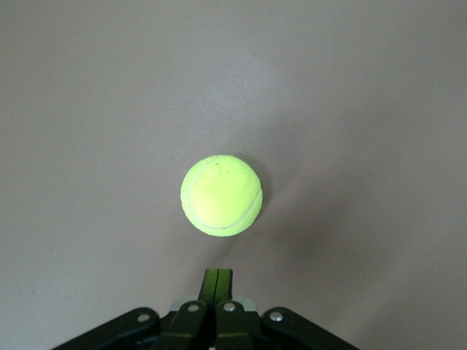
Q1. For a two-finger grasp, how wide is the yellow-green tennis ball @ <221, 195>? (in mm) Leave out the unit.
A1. 65

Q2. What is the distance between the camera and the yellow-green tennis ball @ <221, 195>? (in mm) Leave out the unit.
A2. 215

